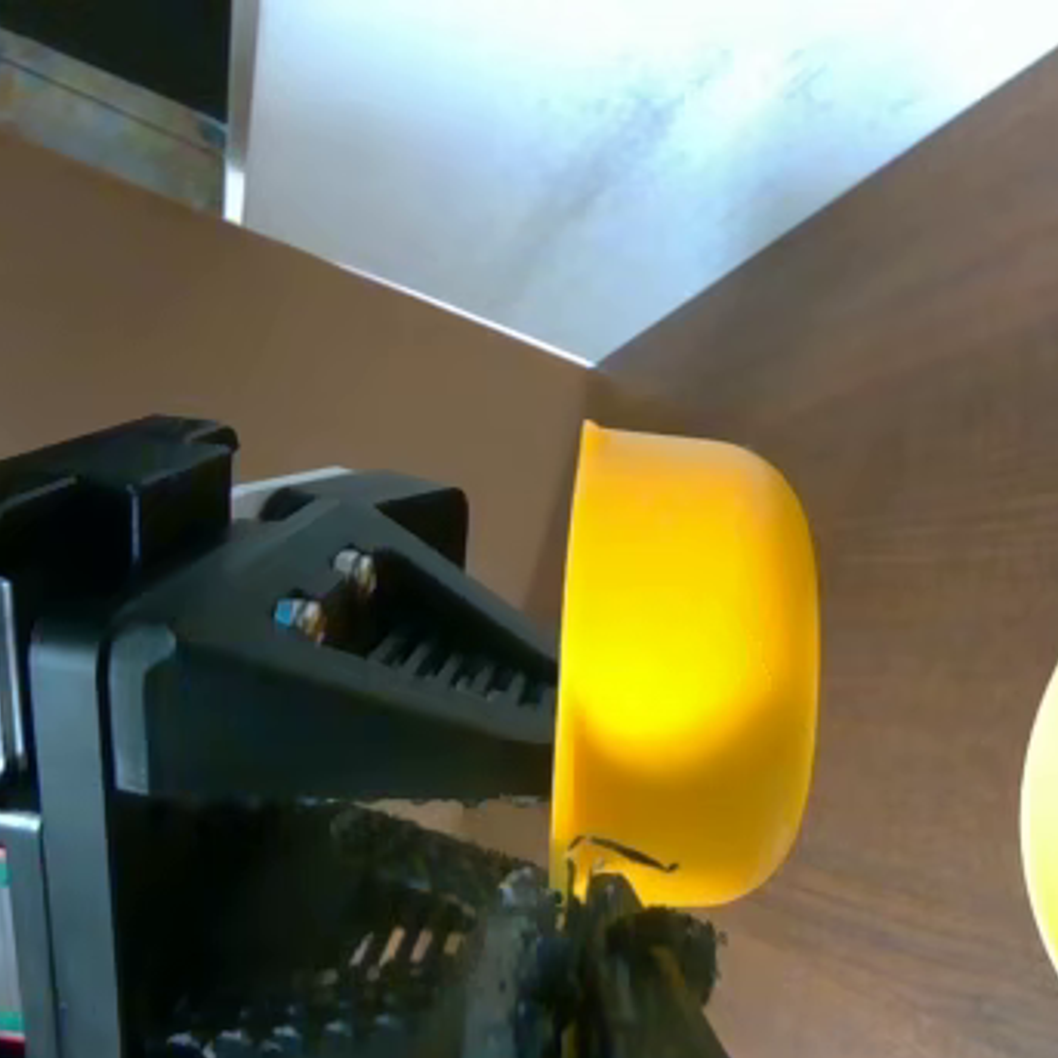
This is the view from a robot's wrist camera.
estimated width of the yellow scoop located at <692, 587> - 28 millimeters
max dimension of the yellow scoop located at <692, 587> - 52 millimeters
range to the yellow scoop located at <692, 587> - 107 millimeters
